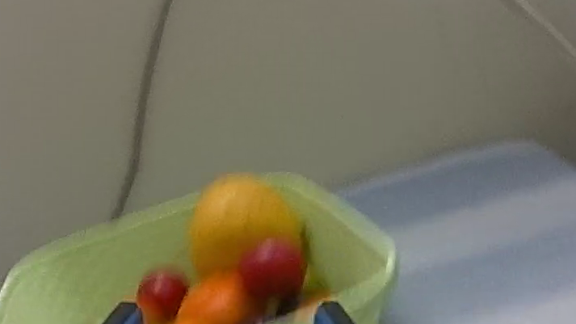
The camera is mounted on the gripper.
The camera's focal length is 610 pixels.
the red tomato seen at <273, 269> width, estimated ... 2.8 cm
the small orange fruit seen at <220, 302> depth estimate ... 26.2 cm
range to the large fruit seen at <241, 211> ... 29.3 cm
